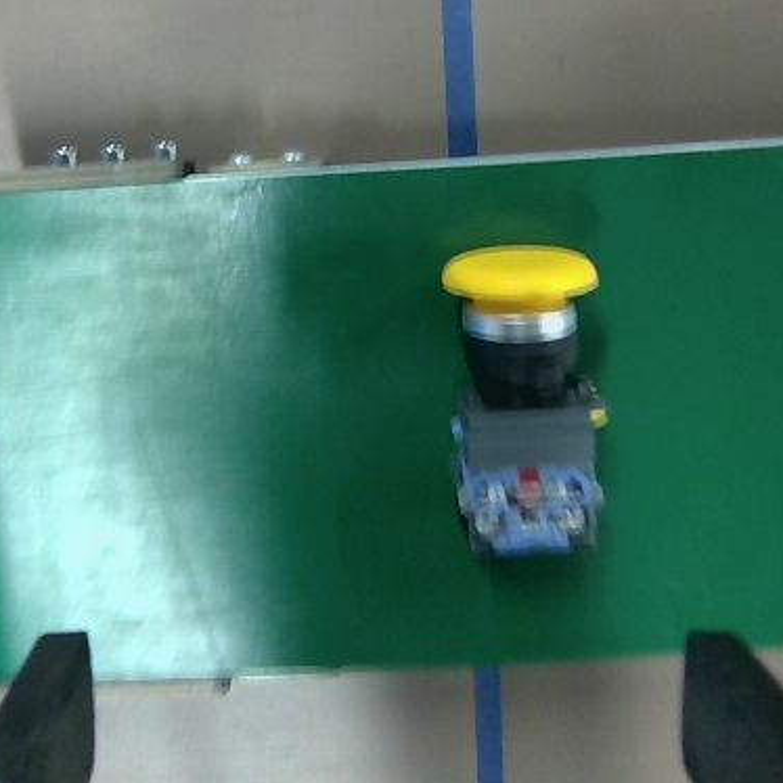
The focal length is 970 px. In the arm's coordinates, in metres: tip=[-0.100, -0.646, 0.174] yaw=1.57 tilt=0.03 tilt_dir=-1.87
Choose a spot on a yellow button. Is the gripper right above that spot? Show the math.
Yellow button: at (528, 277)
Where the gripper would land: (379, 458)
Offset right in the picture ~ 0.040 m
Offset up in the picture ~ 0.053 m
Picture right, in the arm's axes = (cos(yaw), sin(yaw)) = (cos(1.57), sin(1.57)) = (0.001, 1.000)
Picture up, in the arm's axes = (-sin(yaw), cos(yaw)) = (-1.000, 0.001)
Move = offset right * picture right + offset up * picture up = 0.040 * (0.001, 1.000) + 0.053 * (-1.000, 0.001) = (-0.053, 0.040) m
Target = tip + move = (-0.100, -0.646) + (-0.053, 0.040) = (-0.153, -0.606) m
Distance to move = sqrt((-0.053)**2 + 0.040**2) = 0.066 m
Lined up (within 0.02 m)? 0.066 >= 0.02, so no
